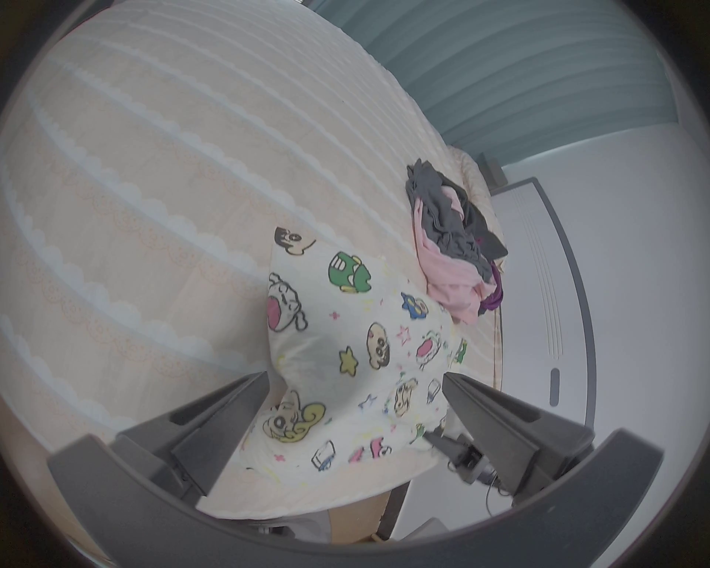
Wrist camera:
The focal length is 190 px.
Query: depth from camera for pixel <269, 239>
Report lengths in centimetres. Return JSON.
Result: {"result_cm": 16.3}
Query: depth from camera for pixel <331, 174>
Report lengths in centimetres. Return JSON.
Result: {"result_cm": 22.9}
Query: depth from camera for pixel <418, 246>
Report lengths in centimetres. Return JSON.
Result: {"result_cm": 33.3}
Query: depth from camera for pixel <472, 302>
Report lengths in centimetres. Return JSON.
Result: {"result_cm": 34.3}
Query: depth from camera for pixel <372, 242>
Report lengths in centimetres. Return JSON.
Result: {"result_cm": 26.0}
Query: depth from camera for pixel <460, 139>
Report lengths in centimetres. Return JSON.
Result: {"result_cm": 114.3}
